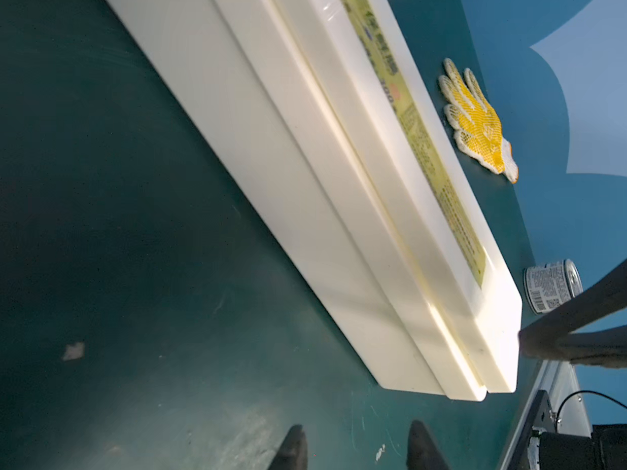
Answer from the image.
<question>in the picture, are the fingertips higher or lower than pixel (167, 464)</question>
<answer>higher</answer>
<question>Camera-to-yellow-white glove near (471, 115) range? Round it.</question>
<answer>46 cm</answer>
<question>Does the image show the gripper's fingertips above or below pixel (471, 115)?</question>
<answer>below</answer>
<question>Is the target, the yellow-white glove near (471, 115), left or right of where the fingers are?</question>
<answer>right</answer>
